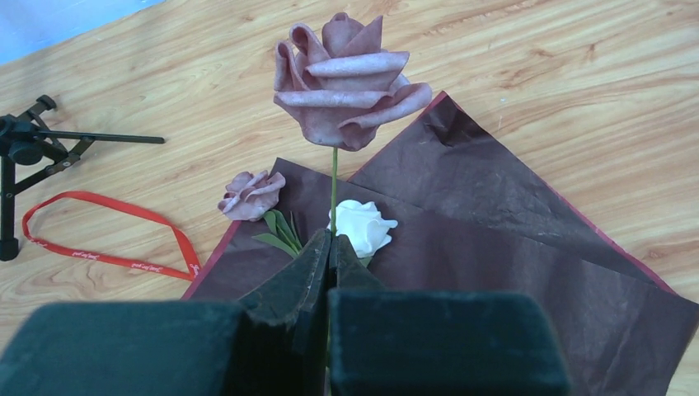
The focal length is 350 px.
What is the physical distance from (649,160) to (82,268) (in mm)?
485

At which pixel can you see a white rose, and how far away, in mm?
(363, 224), 259 mm

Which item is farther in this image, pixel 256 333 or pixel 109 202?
pixel 109 202

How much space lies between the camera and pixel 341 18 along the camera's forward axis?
4.29 inches

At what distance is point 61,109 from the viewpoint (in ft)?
1.37

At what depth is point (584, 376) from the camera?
204 mm

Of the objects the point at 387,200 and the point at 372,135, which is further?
the point at 387,200

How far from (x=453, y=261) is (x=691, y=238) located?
0.16 meters

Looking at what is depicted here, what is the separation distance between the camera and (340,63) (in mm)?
102

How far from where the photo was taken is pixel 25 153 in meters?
0.31

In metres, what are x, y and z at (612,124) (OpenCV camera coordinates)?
(0.207, -0.055, 0.271)

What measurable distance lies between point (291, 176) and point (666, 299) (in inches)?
10.46

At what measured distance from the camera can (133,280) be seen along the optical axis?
31.2 cm

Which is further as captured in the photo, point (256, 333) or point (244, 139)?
point (244, 139)

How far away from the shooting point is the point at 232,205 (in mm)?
271

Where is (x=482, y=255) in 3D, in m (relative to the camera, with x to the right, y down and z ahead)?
(0.091, 0.039, 0.234)

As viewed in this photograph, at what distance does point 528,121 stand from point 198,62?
13.57 inches

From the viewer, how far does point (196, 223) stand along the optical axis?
31.9 cm
